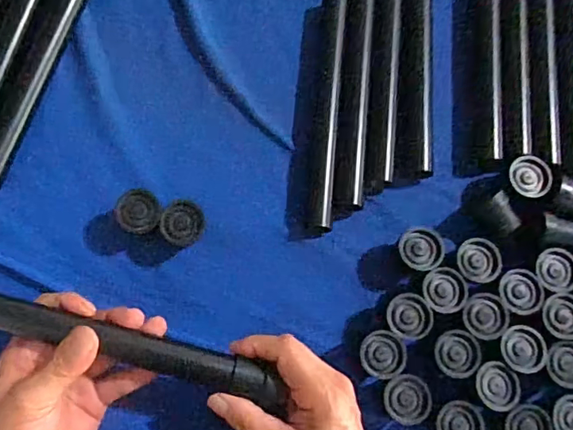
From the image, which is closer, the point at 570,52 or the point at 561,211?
the point at 561,211

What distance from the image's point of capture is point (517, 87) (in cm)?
47.6

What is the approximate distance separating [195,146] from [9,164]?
15.6 cm

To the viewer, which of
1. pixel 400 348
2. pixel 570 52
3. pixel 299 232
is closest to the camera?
pixel 400 348

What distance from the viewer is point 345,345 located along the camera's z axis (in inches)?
16.39

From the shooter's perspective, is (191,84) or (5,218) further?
(191,84)

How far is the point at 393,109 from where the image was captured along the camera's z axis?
455 mm

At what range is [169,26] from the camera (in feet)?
1.518

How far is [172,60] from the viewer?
457 millimetres

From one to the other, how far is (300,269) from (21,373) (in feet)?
0.738

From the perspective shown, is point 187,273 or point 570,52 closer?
point 187,273

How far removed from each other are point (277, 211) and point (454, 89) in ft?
0.659

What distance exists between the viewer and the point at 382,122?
0.452m

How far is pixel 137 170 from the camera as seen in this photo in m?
0.428

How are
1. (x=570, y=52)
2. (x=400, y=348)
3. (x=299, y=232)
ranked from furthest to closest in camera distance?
(x=570, y=52) → (x=299, y=232) → (x=400, y=348)

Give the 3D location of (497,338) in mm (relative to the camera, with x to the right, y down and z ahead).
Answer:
(158, 95, 405)

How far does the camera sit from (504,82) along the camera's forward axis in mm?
475

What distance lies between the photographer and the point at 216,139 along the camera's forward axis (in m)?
0.450

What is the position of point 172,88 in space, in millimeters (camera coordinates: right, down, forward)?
(-103, -113, 451)

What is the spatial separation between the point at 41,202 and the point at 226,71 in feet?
0.651

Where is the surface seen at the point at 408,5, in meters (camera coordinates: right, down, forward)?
(0.108, -0.189, 0.483)

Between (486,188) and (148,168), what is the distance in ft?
0.944

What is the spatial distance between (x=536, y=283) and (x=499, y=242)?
0.041m
